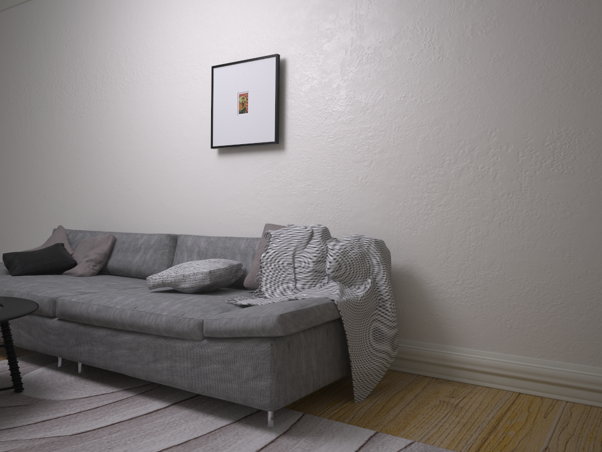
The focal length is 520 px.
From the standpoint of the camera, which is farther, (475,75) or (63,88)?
(63,88)

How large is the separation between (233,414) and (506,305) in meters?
1.45

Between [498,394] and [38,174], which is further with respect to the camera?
[38,174]

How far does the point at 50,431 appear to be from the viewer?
6.78 ft

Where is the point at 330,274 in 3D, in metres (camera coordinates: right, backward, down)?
(0.04, -2.59, 0.24)

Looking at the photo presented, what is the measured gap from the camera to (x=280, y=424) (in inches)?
84.9

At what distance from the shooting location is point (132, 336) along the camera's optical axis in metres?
2.46

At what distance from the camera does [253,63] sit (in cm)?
345

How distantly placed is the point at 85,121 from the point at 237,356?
3.30 m

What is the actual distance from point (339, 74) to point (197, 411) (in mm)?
2058

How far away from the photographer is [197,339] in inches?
87.9

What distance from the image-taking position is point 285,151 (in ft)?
11.2

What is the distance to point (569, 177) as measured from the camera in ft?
8.23

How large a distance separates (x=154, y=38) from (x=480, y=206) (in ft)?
9.39

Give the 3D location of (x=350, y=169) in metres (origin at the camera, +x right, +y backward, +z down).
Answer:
(0.17, -3.15, -0.34)

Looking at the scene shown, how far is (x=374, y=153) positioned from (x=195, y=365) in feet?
5.14

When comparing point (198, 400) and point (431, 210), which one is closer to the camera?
point (198, 400)

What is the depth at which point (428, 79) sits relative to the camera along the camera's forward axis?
9.44 ft

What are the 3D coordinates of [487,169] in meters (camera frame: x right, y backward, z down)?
(0.86, -2.71, -0.30)

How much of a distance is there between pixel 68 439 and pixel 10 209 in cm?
397

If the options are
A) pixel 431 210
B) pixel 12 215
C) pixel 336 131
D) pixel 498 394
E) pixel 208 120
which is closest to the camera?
pixel 498 394

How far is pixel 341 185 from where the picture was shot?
3177 mm

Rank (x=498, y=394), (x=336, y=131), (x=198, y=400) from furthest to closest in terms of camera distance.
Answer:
(x=336, y=131), (x=498, y=394), (x=198, y=400)
